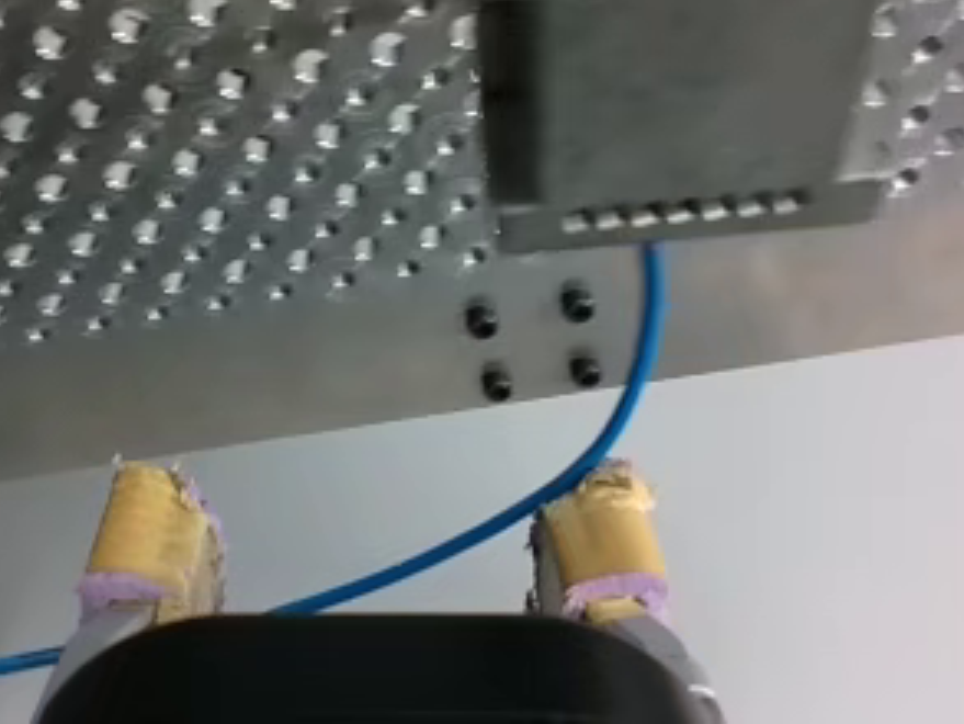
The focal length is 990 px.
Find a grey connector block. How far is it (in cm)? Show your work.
Location: (672, 44)
Edge pixels: (485, 96), (862, 69)
Apparent size = √((862 − 485)² + (96 − 69)²) = 378 px
Real size ≈ 4.1 cm
Depth = focal length × real size ÷ apparent size = 990 × 4.1 ÷ 378 = 10.7 cm
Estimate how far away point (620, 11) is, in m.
0.100
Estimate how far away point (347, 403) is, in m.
0.333
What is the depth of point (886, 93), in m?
0.251
